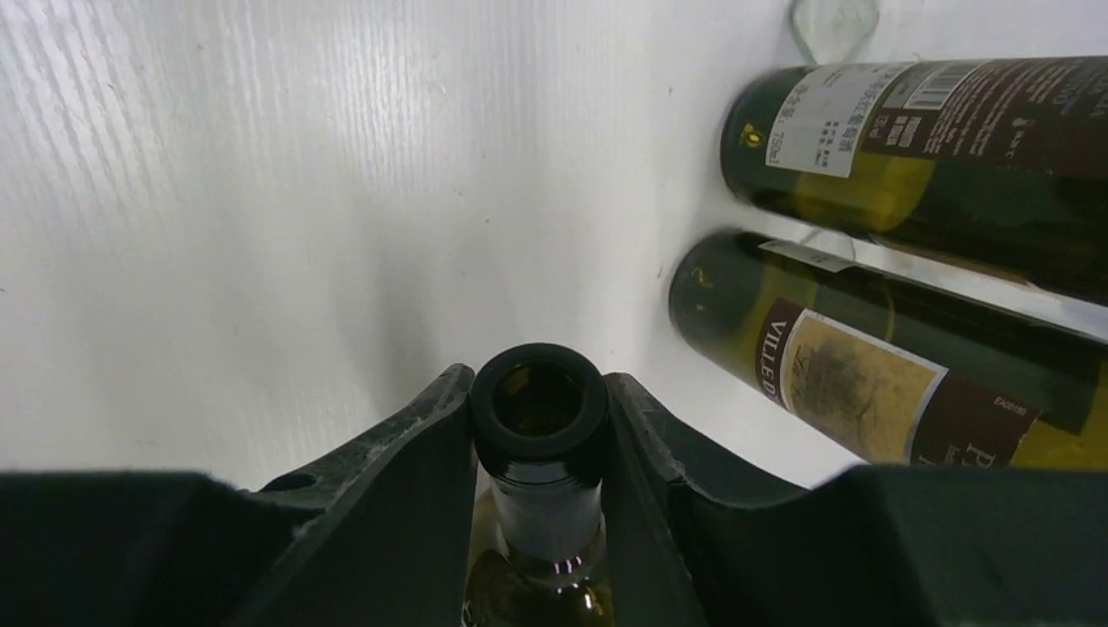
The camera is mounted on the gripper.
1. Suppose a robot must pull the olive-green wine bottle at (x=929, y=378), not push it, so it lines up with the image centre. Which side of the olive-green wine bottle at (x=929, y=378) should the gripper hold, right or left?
left
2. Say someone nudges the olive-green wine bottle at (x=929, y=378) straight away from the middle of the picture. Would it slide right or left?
right
